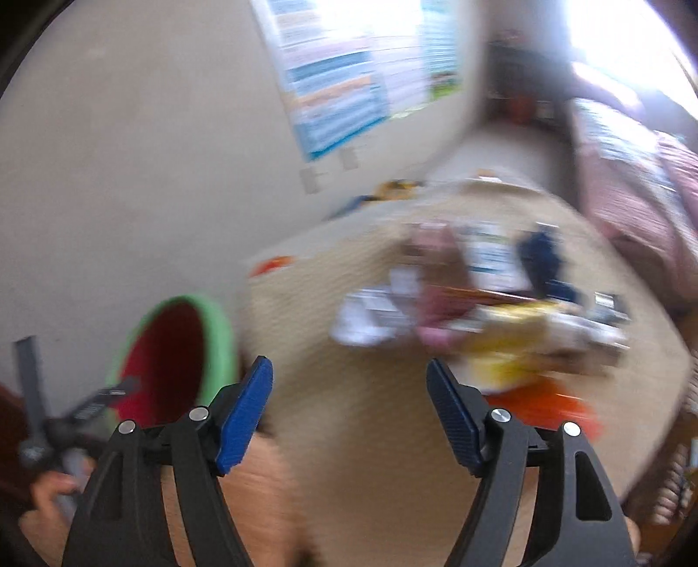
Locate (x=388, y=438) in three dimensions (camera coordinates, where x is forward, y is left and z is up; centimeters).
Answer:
(21.5, -3.5, -13.0)

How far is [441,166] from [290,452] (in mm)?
1477

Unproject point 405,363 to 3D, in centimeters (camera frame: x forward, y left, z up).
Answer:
(25.5, -5.6, -6.9)

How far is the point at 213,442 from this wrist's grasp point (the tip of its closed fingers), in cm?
7.8

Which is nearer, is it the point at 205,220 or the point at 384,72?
the point at 205,220

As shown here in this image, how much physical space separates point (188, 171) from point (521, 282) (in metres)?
0.616

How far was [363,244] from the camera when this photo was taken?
0.366 meters

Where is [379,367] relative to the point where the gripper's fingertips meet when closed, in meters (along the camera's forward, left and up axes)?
(0.130, -0.029, -0.036)

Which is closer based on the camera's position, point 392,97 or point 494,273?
point 494,273

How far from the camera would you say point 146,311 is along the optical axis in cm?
49.8

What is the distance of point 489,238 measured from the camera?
27.9 cm

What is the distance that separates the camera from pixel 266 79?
1.518ft

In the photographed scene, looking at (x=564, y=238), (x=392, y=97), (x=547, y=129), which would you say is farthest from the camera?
(x=547, y=129)

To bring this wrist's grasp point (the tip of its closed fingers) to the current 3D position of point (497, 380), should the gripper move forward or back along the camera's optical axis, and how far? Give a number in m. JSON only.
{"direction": "forward", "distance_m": 0.030}

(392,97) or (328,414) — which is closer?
(328,414)

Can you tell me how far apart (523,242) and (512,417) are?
0.917 ft

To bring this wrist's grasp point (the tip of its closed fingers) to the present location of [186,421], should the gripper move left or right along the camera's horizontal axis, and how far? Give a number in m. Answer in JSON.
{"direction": "left", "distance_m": 0.051}

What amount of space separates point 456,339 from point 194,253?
1.933 ft

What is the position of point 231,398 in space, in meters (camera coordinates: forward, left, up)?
(0.081, 0.040, -0.036)

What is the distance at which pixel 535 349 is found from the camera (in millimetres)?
149

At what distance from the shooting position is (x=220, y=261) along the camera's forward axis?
623 mm

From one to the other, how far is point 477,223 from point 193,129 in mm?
558

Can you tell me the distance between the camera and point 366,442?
21.6cm

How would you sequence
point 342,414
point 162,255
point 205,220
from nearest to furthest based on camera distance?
point 342,414, point 162,255, point 205,220

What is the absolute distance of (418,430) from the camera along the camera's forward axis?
0.213 metres

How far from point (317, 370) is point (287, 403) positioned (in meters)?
0.047

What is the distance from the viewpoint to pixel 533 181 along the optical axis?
113.0 centimetres
